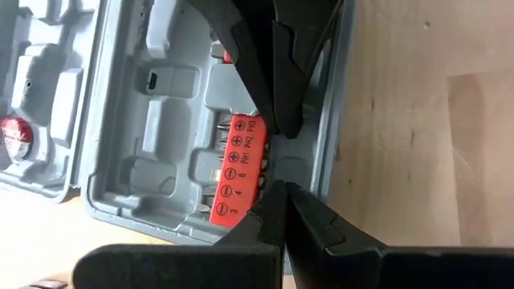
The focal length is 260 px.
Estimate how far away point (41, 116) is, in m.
0.153
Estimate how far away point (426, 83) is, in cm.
9.7
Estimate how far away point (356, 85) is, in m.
0.106
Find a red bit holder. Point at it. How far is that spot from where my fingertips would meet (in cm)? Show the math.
Where the fingertips would meet: pixel (283, 192), depth ≈ 11.0 cm
Red bit holder: pixel (238, 189), depth ≈ 10.5 cm
Forward = object depth − fingertip depth = 10.5 − 11.0 = -0.5 cm
Right of the fingertips ≈ -1.9 cm
Down from the fingertips ≈ -0.2 cm
Total distance = √(forward² + right² + down²) = √((-0.5)² + (-1.9)² + (-0.2)²) = 2.0 cm
